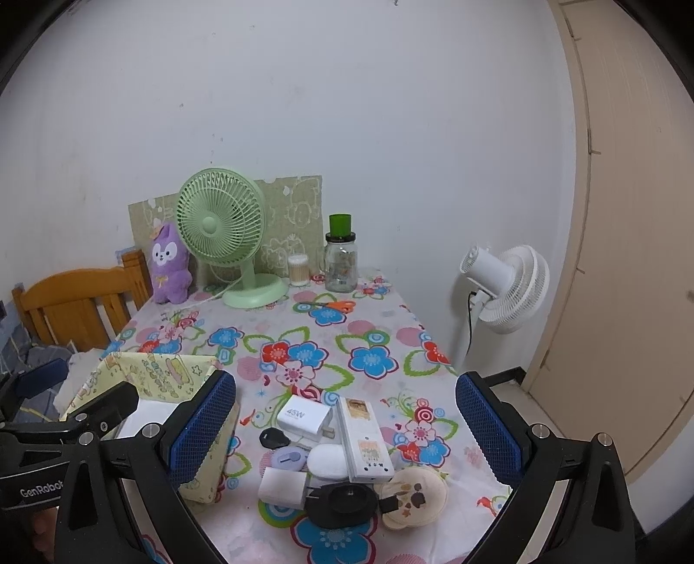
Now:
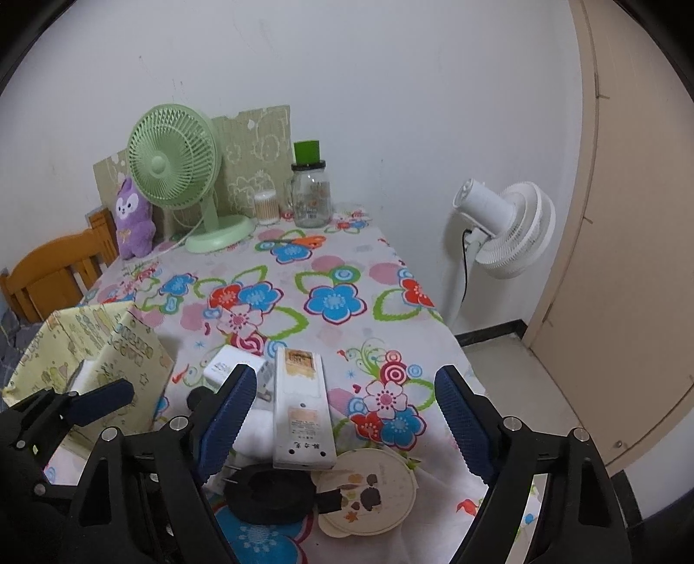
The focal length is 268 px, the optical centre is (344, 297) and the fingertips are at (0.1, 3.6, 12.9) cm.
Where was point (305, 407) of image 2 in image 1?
[368, 439]
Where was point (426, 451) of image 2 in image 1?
[451, 467]
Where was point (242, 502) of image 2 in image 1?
[322, 512]
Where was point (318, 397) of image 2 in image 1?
[375, 432]
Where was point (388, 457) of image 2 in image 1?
[427, 472]
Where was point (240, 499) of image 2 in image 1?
[320, 510]
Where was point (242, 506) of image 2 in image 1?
[322, 515]
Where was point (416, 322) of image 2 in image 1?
[437, 376]
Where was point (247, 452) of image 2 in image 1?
[323, 474]
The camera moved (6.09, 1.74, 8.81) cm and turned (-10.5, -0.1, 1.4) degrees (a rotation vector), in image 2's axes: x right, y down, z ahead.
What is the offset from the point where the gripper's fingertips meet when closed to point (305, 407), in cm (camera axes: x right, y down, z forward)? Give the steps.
Match in image 1: (368, 439)
Lens distortion: too large to triangulate
Estimated depth ≈ 19.7 cm
Right of the camera ≈ -3.1 cm
Down from the camera ≈ 8.7 cm
Offset = (right, down, depth) - fingertips = (-3.1, 8.7, 19.7) - (0.1, 3.6, 12.9) = (-3.2, 5.1, 6.8) cm
Between the fingers? no
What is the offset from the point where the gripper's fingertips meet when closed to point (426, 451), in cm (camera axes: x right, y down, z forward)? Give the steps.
Match in image 1: (451, 467)
Lens distortion: too large to triangulate
Estimated depth ≈ 18.8 cm
Right of the camera ≈ 6.7 cm
Down from the camera ≈ 12.8 cm
Offset = (right, down, depth) - fingertips = (6.7, 12.8, 18.8) - (0.1, 3.6, 12.9) = (6.6, 9.2, 5.9) cm
Between the fingers? no
